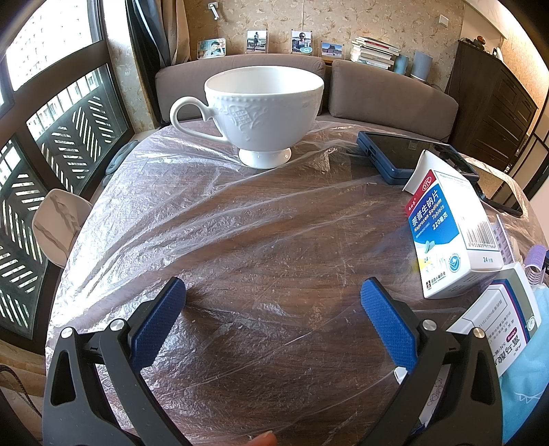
What is the depth value of the surface at x=384, y=104? Report lengths in m. 0.934
What is the depth value of the surface at x=235, y=80? Report lengths in m. 0.137
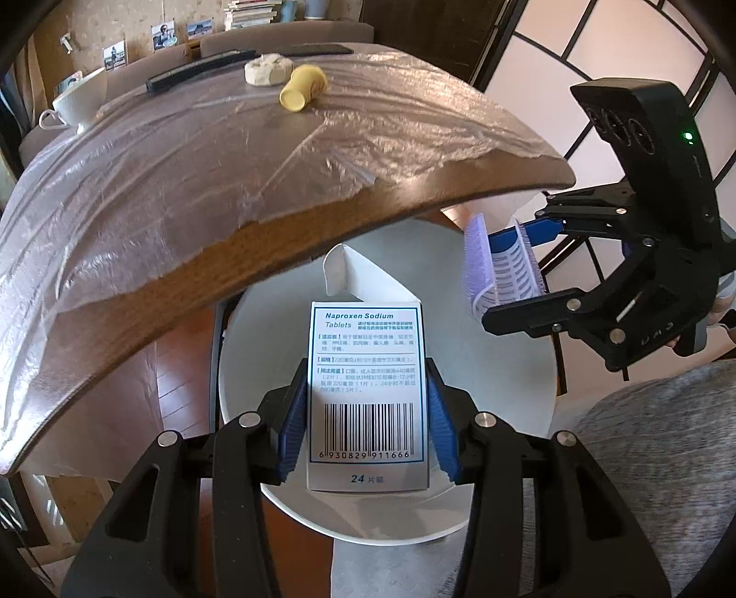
What is the depth value of the surface at x=371, y=355? Report lengths in m. 0.090
What is the depth value of the surface at x=413, y=460? Report lengths in m. 0.077
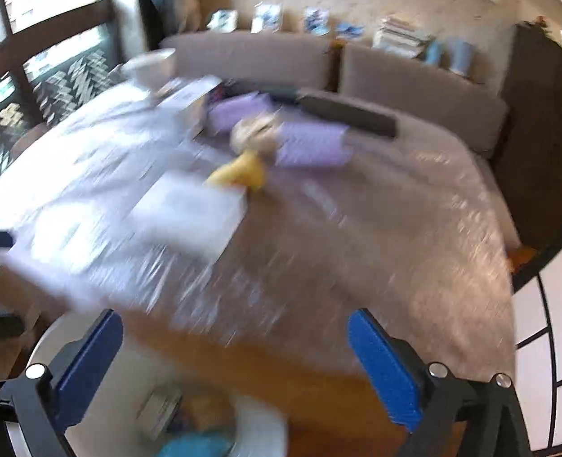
What is the depth value of the surface at x=102, y=29? Report lengths in m. 1.021
What is the depth value of the surface at x=271, y=217? Report lengths in m. 0.243
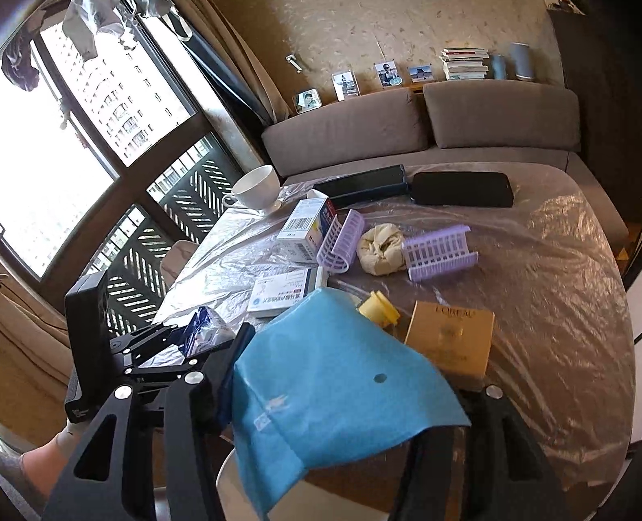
What is the depth value of the surface at x=220, y=428? Report lengths in m. 0.062
What is the depth value of the surface at x=447, y=318? Report lengths in m. 0.150
